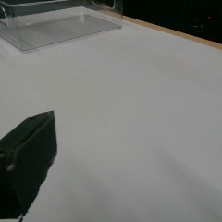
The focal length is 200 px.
Estimate the distance between the camera and the tray seen at column 49, row 23. In mm, please. Just the number.
373
how much further is the surface at column 183, row 56 than the surface at column 112, row 156 from the cam
In mm, please. Just the number.
171
Camera-wise, the surface at column 3, row 108 or the surface at column 2, row 18, which is closer?
surface at column 3, row 108
Less than 500 mm between the lens and the surface at column 109, row 116? (Y/N)
Y.
How far into the scene is the surface at column 2, row 80, counting from the camera, in mm? Just the number.
299
Is the surface at column 127, row 167 at less than 80 mm from the camera? (Y/N)
N.
